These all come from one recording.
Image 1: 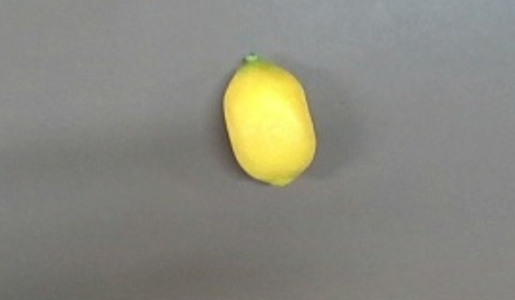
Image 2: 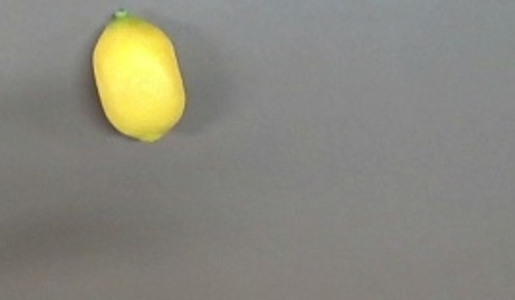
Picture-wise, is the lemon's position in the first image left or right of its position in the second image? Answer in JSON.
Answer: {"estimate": "right"}
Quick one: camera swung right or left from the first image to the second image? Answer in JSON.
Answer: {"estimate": "right"}
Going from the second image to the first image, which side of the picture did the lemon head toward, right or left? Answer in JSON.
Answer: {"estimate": "right"}
